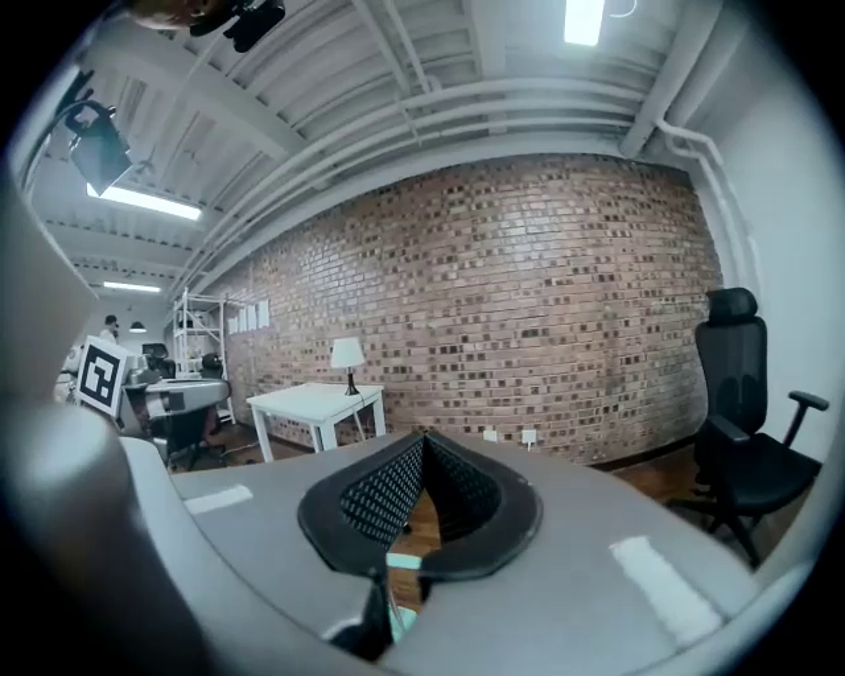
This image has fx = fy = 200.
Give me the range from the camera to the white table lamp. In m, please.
approximately 1.169 metres
